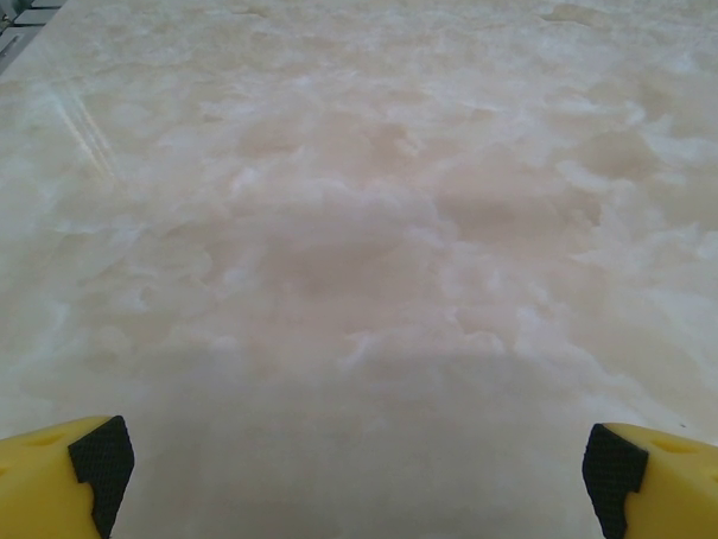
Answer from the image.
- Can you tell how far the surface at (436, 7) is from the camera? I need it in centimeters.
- 32.2 cm
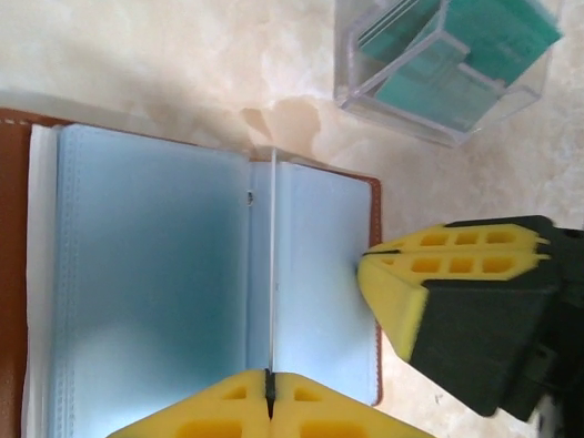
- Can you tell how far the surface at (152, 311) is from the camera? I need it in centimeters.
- 11.8 cm
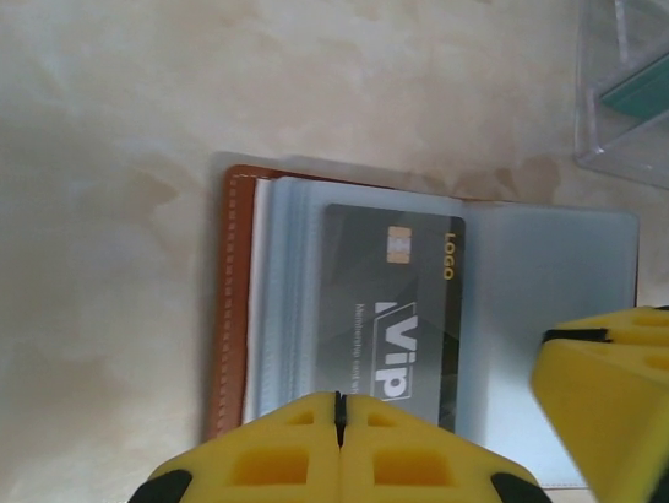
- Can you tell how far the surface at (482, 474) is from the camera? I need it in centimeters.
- 6.4 cm
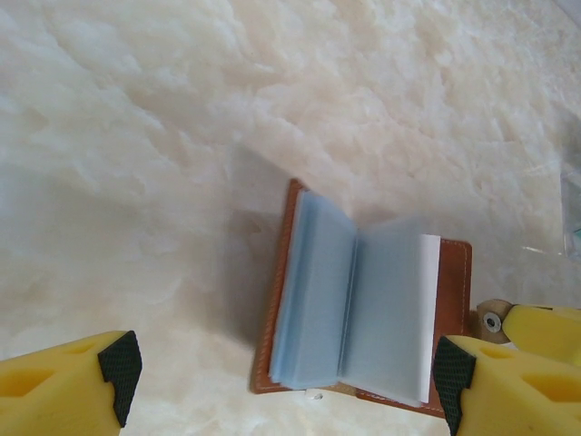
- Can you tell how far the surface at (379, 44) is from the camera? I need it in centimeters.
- 29.5 cm
